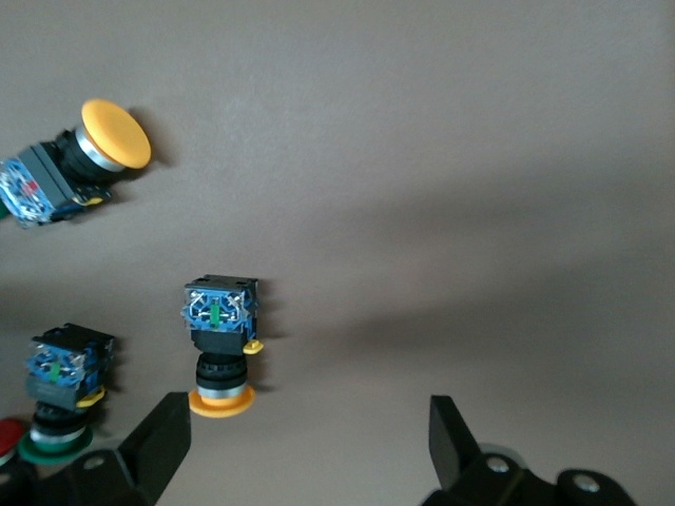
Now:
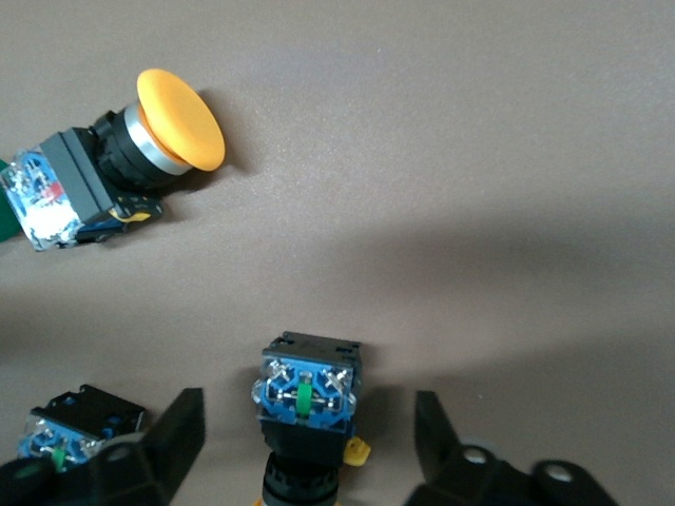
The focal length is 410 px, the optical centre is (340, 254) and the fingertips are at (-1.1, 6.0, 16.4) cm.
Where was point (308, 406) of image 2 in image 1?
[218, 319]
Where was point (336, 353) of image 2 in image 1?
[236, 285]
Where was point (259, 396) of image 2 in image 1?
[186, 315]
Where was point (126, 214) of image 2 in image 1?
[84, 200]
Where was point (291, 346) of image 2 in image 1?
[206, 282]
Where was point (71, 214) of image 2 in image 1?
[45, 202]
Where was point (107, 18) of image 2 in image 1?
[53, 54]
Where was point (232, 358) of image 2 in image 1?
[172, 296]
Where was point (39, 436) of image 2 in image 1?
[40, 356]
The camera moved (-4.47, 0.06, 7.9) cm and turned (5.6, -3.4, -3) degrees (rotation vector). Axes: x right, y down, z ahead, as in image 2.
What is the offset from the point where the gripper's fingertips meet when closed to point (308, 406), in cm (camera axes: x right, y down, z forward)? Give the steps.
Match in image 1: (218, 319)
Lens distortion: small
Without the rotation = (218, 319) rotated by (-5.6, 3.4, 3) degrees = (238, 354)
Parallax in x = 238 − 308 = -70 px
Pixels from centre = 238 − 340 = -102 px
Depth = (focal length × move right − pixels from centre × move ahead) / parallax = (410 × (-4.47) − (-102) × 7.9) / (-70) = (-1832.7 − (-805.8)) / (-70) = -1026.9 / (-70) = 14.7 cm
Right of the camera = (x − centre x) × depth / focal length = (308 − 340) × 14.7 / 410 = -1.1 cm
Down from the camera = (y − centre y) × depth / focal length = (406 − 254) × 14.7 / 410 = 5.4 cm
Offset = (right, down, depth) − fingertips = (-1.1, 5.4, 14.7) − (-1.1, 6.0, 16.4) = (0.0, -0.6, -1.7) cm
Would the fingertips close on that exact spot? yes
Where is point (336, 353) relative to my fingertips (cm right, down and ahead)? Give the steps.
Match in image 1: (236, 285)
Lens distortion: small
Without the rotation = (236, 285) rotated by (-5.6, 3.4, 3) degrees = (258, 320)
Parallax in x = 258 − 336 = -78 px
Pixels from centre = 258 − 340 = -82 px
Depth = (focal length × move right − pixels from centre × move ahead) / parallax = (410 × (-4.47) − (-82) × 7.9) / (-78) = (-1832.7 − (-647.8)) / (-78) = -1184.9 / (-78) = 15.2 cm
Right of the camera = (x − centre x) × depth / focal length = (336 − 340) × 15.2 / 410 = -0.1 cm
Down from the camera = (y − centre y) × depth / focal length = (353 − 254) × 15.2 / 410 = 3.7 cm
Offset = (right, down, depth) − fingertips = (-0.1, 3.7, 15.2) − (-1.1, 6.0, 16.4) = (1.0, -2.3, -1.2) cm
Would the fingertips close on that exact spot? no
